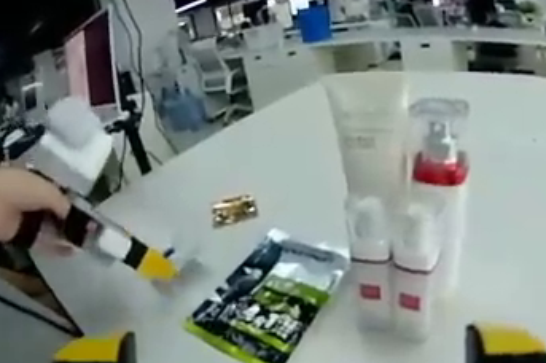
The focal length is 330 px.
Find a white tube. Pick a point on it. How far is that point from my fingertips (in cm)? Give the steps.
Where the fingertips would meet: pixel (327, 320), depth: about 12.8 cm
White tube: pixel (368, 99), depth: about 21.6 cm
Ahead = object depth - fingertip depth = 21.6 - 12.8 = 8.8 cm
Right of the fingertips: about 3.5 cm
Down from the fingertips: about -11.2 cm
Straight-line distance = sqrt(ahead^2 + right^2 + down^2) = sqrt(8.8^2 + 3.5^2 + (-11.2)^2) = 14.7 cm
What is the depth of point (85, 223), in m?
0.24
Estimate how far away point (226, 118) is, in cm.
360.4
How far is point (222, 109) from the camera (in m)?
3.61
